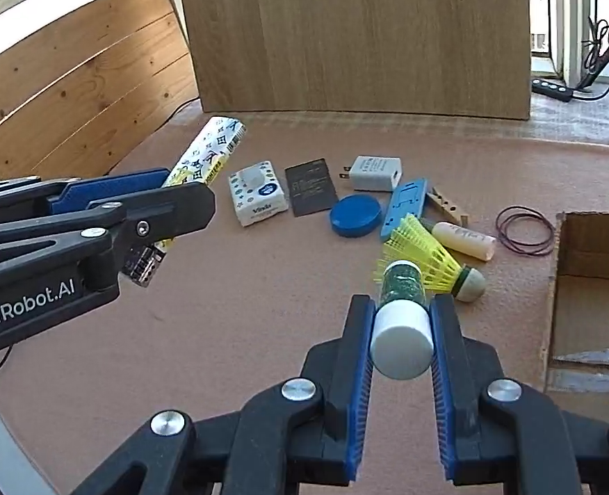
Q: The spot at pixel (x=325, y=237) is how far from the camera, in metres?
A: About 0.412 m
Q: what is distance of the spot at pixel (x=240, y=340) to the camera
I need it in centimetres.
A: About 35.3 cm
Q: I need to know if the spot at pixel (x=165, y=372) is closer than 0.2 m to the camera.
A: Nope
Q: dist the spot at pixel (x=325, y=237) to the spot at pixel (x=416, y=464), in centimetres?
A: About 23.2 cm
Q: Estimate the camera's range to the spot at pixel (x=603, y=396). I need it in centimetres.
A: About 21.4 cm
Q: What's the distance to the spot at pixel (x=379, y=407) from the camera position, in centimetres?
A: About 27.5 cm
